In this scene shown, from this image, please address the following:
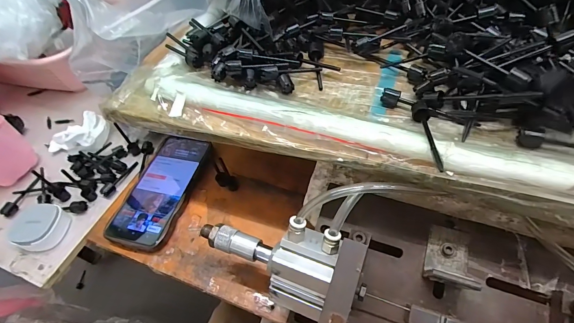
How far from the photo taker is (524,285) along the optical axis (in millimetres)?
269

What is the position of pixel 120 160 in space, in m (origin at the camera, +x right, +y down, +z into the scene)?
(-0.245, -0.002, 0.475)

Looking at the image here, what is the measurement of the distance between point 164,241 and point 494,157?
352 millimetres

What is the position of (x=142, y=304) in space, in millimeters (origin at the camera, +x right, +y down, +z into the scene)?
(-574, 564, 1286)

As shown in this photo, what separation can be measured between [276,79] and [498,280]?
0.275m

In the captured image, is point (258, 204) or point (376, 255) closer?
point (376, 255)

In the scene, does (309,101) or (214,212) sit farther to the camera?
(214,212)

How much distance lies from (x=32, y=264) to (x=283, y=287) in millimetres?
326

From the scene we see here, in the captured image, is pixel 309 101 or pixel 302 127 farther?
pixel 309 101

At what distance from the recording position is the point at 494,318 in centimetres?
26.6

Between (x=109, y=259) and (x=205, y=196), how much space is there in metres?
0.986

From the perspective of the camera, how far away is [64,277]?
1.069 meters

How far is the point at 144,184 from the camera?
428mm

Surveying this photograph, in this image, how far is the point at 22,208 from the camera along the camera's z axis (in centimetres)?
43.5

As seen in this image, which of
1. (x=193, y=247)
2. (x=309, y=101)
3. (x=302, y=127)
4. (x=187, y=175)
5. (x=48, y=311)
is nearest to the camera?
(x=302, y=127)

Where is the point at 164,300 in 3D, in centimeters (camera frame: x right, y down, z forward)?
(-50.4, 57.2, 133.7)

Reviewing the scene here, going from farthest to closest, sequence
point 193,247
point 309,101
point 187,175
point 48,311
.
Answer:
point 48,311 > point 187,175 > point 193,247 > point 309,101

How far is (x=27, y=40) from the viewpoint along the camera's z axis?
19.19 inches

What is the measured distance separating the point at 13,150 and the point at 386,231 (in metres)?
0.527

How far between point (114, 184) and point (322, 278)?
337 mm

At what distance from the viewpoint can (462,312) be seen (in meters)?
0.272

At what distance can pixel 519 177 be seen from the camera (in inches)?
8.71

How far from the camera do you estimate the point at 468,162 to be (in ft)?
0.752
